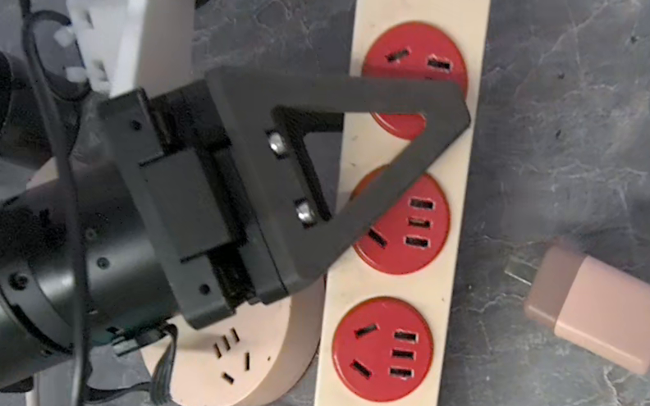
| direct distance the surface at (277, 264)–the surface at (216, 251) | 1.8 cm |
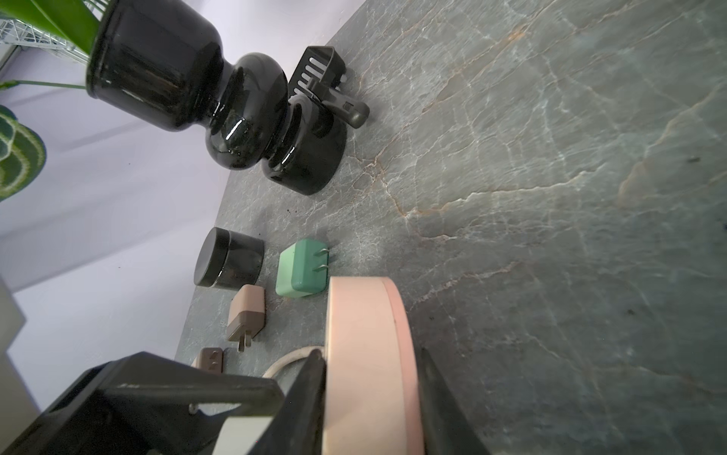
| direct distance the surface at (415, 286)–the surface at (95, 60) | 23.8 cm |
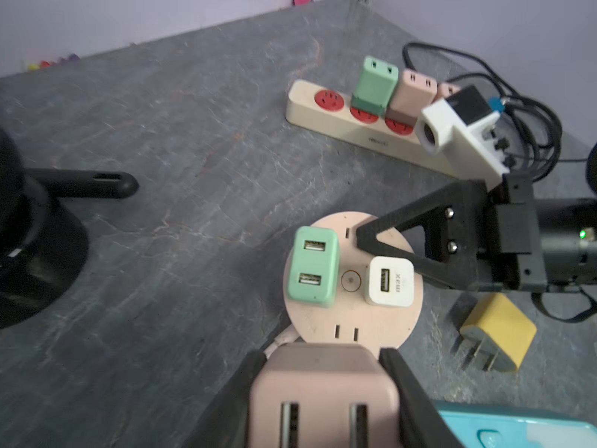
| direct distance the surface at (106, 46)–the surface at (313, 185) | 34.1 cm |
